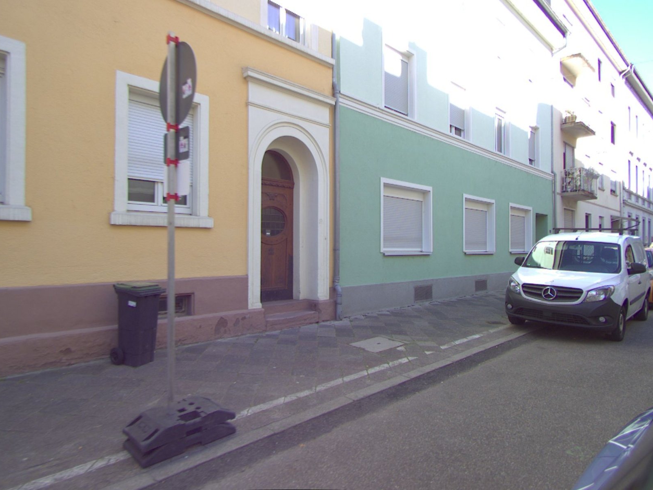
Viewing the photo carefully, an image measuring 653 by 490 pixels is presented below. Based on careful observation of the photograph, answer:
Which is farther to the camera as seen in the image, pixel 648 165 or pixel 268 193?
pixel 648 165

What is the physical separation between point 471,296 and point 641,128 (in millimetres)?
30025

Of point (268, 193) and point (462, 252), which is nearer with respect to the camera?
point (268, 193)

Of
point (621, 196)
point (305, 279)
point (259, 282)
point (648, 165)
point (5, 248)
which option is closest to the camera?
point (5, 248)

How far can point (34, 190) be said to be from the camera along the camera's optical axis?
4.40 m

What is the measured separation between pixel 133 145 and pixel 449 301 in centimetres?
804

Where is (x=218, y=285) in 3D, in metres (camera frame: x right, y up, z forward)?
(-1.64, -0.59, 6.04)

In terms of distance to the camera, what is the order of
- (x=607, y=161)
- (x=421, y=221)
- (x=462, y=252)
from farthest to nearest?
(x=607, y=161) → (x=462, y=252) → (x=421, y=221)

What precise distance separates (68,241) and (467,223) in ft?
34.7

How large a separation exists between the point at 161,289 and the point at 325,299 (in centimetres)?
344

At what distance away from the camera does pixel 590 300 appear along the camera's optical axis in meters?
6.78

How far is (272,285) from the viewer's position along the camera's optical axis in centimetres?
750

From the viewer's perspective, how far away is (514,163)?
14415 millimetres

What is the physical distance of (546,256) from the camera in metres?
9.32

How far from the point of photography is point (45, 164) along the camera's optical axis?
4481 mm

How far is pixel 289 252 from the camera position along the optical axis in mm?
7821

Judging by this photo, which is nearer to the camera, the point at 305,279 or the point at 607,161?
the point at 305,279

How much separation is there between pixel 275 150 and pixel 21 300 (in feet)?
15.4

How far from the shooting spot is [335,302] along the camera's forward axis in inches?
307

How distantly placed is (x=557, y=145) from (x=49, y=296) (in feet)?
62.5

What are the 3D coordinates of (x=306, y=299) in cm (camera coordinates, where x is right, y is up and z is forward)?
(-39, -100, 765)

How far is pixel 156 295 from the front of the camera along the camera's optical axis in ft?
15.9

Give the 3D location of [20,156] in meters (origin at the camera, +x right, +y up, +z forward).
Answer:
(-3.43, 0.95, 4.29)
